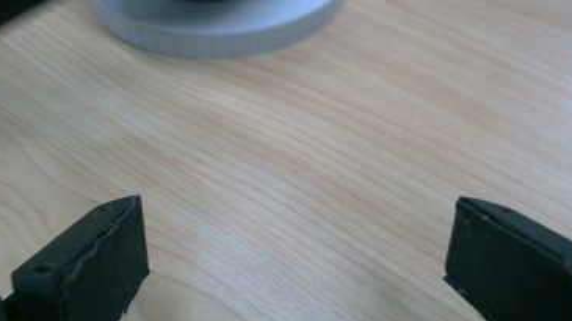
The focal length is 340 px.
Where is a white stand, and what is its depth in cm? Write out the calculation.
Position in the image: (209, 28)
Opposite edges: (108, 28), (318, 28)
Size in pixels = 318 - 108 = 210 px
Actual size ≈ 12.0 cm
Depth = focal length · actual size / size in pixels = 340 · 12.0 / 210 = 19.4 cm
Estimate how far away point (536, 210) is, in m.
0.138
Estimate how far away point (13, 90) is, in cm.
17.0
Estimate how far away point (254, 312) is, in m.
0.116
